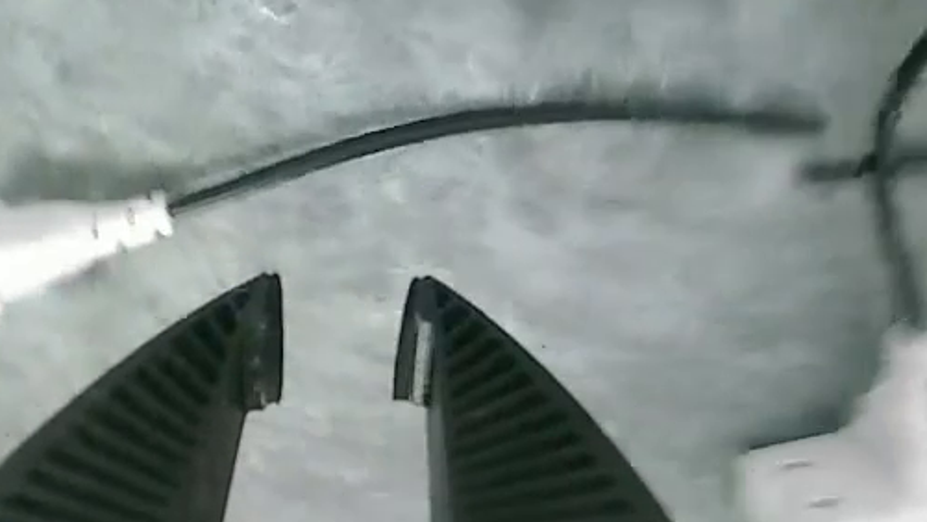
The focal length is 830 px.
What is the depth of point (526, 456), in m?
0.092
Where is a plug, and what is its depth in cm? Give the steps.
Pixel: (49, 247)
Endpoints: (8, 203), (47, 287)
Span in pixels = sqrt((47 - 8)^2 + (287 - 203)^2) = 93 px
Actual span: about 1.9 cm
Distance = focal length * actual span / span in pixels = 830 * 1.9 / 93 = 17.0 cm
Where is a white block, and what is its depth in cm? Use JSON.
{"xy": [837, 513], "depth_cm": 18.7}
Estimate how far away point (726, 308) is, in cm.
18.9
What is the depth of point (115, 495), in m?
0.086
